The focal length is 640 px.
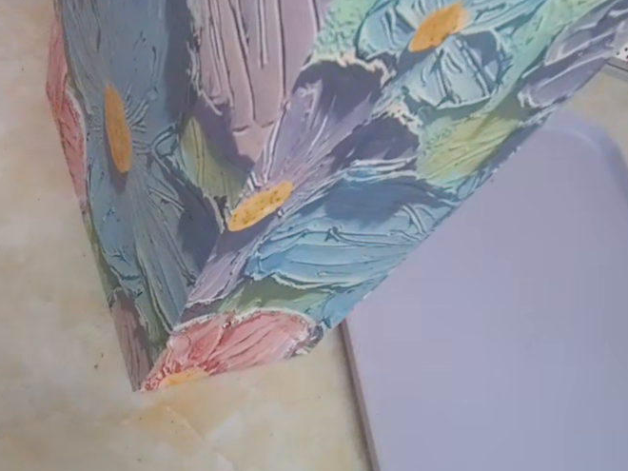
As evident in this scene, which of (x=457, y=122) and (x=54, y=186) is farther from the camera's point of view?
(x=54, y=186)

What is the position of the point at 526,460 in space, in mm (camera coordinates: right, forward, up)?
(118, 414, -125)

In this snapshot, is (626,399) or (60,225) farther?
(626,399)

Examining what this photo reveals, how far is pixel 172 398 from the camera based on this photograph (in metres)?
0.34

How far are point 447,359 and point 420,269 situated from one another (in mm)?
59

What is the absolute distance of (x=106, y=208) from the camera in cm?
32.5

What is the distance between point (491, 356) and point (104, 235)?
0.25 metres

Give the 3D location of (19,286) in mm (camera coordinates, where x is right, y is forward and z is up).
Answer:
(-163, 331, -25)

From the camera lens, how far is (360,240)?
11.57 inches

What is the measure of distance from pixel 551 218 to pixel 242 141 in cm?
38.1

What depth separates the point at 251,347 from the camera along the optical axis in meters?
0.35

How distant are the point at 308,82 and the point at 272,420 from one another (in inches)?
8.59

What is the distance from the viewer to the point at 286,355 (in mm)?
377

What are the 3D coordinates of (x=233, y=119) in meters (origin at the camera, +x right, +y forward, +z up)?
(-0.026, 0.202, 0.032)

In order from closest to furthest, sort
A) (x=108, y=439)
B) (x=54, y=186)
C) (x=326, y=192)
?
(x=326, y=192) → (x=108, y=439) → (x=54, y=186)

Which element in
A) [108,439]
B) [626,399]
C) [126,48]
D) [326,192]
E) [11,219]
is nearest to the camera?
[126,48]

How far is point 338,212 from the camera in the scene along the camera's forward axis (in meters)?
0.28

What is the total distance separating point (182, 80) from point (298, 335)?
18.2 cm

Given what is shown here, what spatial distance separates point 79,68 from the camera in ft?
1.02

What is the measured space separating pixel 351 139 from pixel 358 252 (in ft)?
0.26

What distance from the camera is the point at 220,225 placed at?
0.745ft

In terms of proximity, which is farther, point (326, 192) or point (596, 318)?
point (596, 318)

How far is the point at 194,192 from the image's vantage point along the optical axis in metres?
0.23
